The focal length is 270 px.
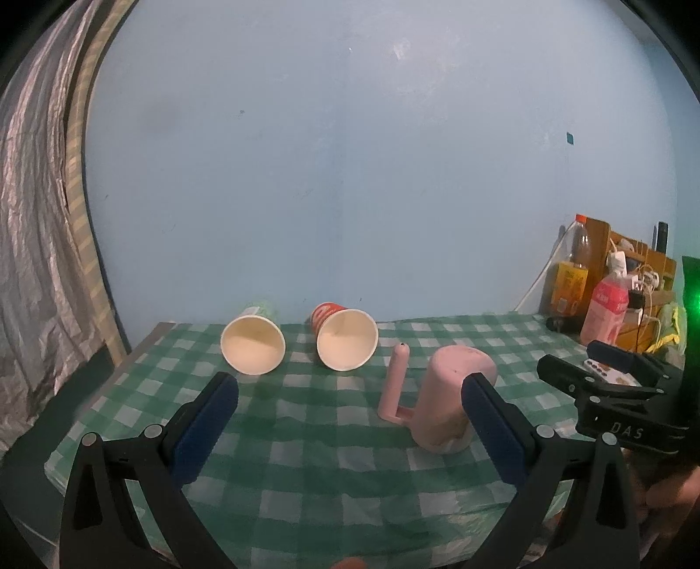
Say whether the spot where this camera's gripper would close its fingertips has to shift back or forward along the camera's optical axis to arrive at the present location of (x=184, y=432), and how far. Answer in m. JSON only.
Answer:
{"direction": "back", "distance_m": 0.068}

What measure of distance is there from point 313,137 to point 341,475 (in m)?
0.467

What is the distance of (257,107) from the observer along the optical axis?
1.165 feet

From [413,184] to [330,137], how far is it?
166 mm

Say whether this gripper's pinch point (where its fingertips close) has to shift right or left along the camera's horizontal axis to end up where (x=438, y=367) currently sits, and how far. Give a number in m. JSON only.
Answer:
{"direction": "right", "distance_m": 0.080}

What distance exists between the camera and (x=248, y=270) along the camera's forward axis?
0.454 metres

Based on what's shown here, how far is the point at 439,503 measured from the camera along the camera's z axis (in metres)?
0.172

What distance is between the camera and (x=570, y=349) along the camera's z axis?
0.401 m

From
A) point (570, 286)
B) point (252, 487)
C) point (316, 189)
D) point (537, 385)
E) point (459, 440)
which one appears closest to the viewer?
point (252, 487)

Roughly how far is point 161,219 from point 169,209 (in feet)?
0.081

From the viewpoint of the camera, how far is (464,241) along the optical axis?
485 millimetres

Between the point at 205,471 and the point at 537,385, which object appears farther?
the point at 537,385

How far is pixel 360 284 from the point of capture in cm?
49.1

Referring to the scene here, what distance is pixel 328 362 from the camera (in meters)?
0.361

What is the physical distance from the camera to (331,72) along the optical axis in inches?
13.55

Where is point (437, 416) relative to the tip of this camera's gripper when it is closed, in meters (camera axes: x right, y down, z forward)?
(0.082, 0.076, 0.089)

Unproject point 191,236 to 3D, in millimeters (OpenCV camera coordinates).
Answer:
(-282, -107, 417)

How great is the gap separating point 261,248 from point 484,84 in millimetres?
557

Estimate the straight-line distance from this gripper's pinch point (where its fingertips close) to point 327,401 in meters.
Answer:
0.199

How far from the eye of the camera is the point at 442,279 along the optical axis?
0.508 meters

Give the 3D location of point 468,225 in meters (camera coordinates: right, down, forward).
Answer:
(0.235, -0.137, 0.473)

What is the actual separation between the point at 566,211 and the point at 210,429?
766mm

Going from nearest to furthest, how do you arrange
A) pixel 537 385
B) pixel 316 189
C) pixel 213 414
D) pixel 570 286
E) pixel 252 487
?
pixel 213 414
pixel 252 487
pixel 537 385
pixel 316 189
pixel 570 286

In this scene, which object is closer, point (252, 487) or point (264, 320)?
point (252, 487)

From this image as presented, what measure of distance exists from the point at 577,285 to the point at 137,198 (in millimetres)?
958

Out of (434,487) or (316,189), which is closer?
(434,487)

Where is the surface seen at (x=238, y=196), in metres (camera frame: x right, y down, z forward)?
(-0.186, -0.168, 0.407)
